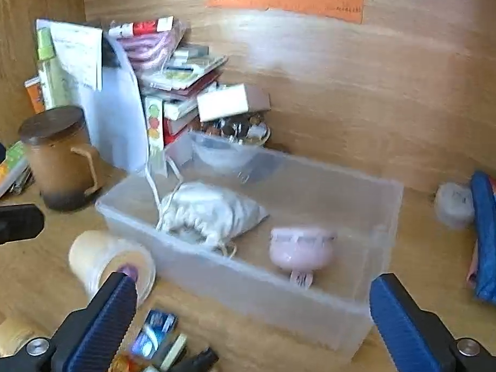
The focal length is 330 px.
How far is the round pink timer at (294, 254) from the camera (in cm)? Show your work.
Actual size ≈ 5.4 cm
Opposite edges: (269, 252), (331, 259)
Apparent size = √((331 − 269)² + (259 − 252)²) = 62 px
Distance from the camera = focal length × actual size ÷ apparent size = 330 × 5.4 ÷ 62 = 28.7 cm
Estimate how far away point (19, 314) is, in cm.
25.8
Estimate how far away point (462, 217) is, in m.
0.36
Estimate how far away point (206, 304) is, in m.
0.29
